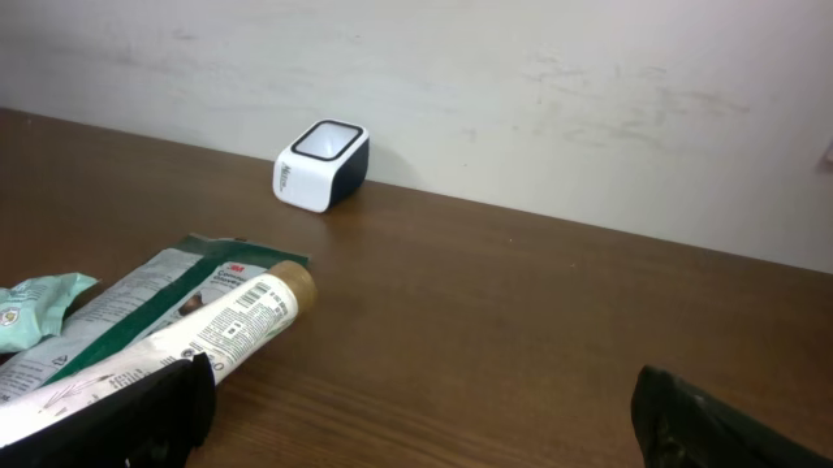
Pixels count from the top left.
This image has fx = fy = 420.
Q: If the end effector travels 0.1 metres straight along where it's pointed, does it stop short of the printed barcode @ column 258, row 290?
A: Yes.
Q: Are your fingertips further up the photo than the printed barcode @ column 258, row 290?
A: No.
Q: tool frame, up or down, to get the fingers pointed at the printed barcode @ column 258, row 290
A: Shift down.
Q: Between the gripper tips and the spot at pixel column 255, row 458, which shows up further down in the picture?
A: The spot at pixel column 255, row 458 is further down in the picture.
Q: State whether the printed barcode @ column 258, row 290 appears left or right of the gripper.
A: Pretty sure it's left.
